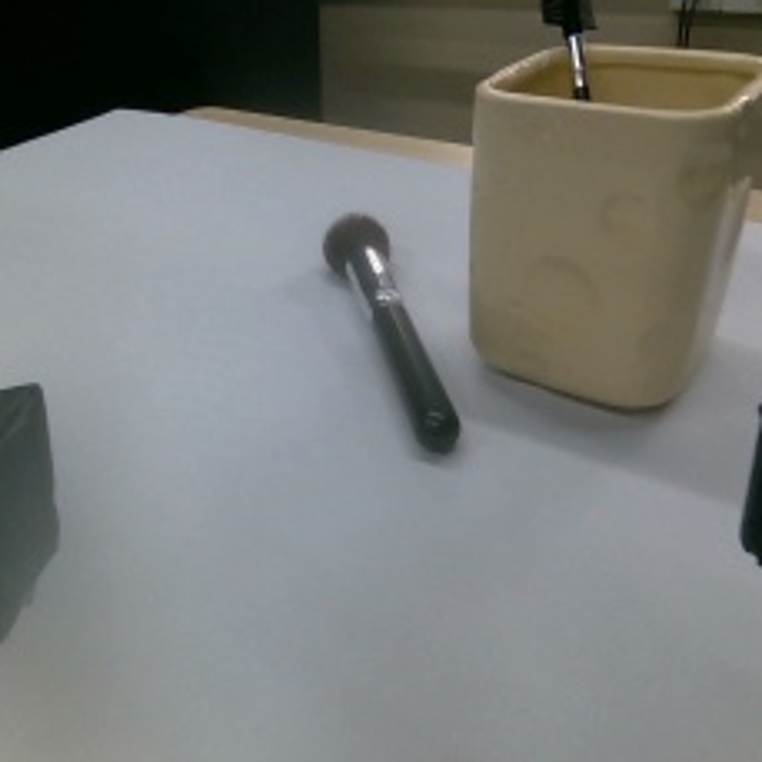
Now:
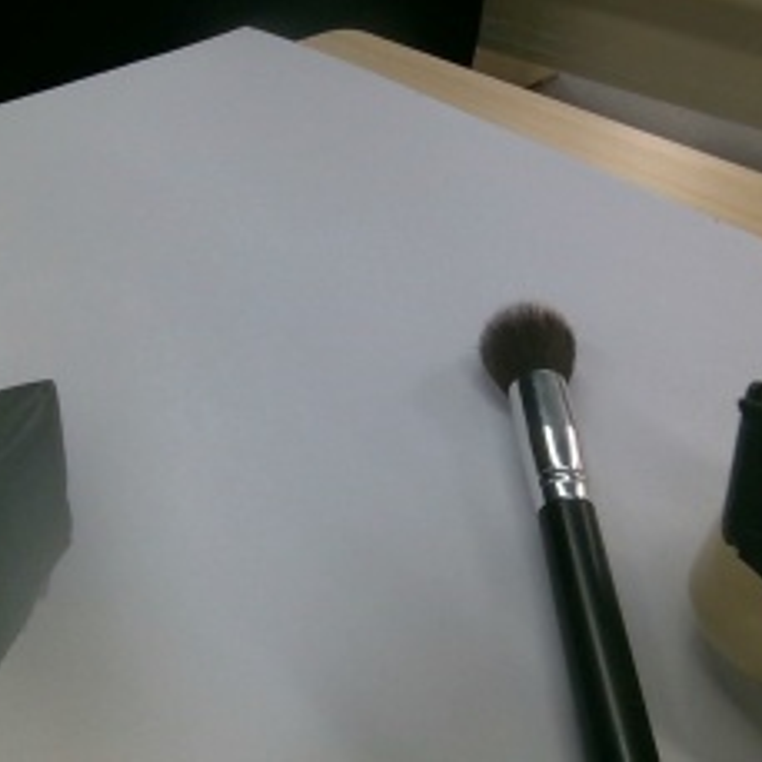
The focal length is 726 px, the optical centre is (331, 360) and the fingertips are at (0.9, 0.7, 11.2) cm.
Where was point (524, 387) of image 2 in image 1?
[353, 262]
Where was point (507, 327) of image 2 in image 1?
[337, 230]
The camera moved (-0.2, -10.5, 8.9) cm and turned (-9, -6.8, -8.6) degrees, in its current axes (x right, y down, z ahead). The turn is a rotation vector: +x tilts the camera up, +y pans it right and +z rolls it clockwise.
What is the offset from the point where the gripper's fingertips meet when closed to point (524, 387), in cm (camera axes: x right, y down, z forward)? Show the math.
In image 1: (353, 262)
Lens distortion: small
Corrected for the turn = (353, 262) rotated by (9, 6.8, 8.6) degrees = (466, 152)
Shift in y = 152 - 387 = -235 px
Pixels from centre = 152 - 360 = -208 px
Depth = (focal length × move down - pixels from centre × move ahead) / shift = (726 × (-10.5) - (-208) × 8.9) / (-235) = (-7623 - (-1851.2)) / (-235) = -5771.8 / (-235) = 24.6 cm
Right of the camera = (x - centre x) × depth / focal length = (524 - 331) × 24.6 / 726 = 6.5 cm
Down from the camera = (y - centre y) × depth / focal length = (387 - 360) × 24.6 / 726 = 0.9 cm
From the fingertips = (right, down, depth) - fingertips = (6.5, 0.9, 24.6) - (0.9, 0.7, 11.2) = (5.6, 0.2, 13.4) cm
Between the fingers? no
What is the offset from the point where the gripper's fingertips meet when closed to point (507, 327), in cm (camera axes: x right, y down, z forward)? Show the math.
In image 1: (337, 230)
Lens distortion: small
Corrected for the turn = (337, 230) rotated by (9, 6.8, 8.6) degrees = (455, 115)
Shift in y = 115 - 327 = -212 px
Pixels from centre = 115 - 360 = -245 px
Depth = (focal length × move down - pixels from centre × move ahead) / shift = (726 × (-10.5) - (-245) × 8.9) / (-212) = (-7623 - (-2180.5)) / (-212) = -5442.5 / (-212) = 25.7 cm
Right of the camera = (x - centre x) × depth / focal length = (507 - 331) × 25.7 / 726 = 6.2 cm
Down from the camera = (y - centre y) × depth / focal length = (327 - 360) × 25.7 / 726 = -1.2 cm
From the fingertips = (right, down, depth) - fingertips = (6.2, -1.2, 25.7) - (0.9, 0.7, 11.2) = (5.3, -1.9, 14.5) cm
Between the fingers? no
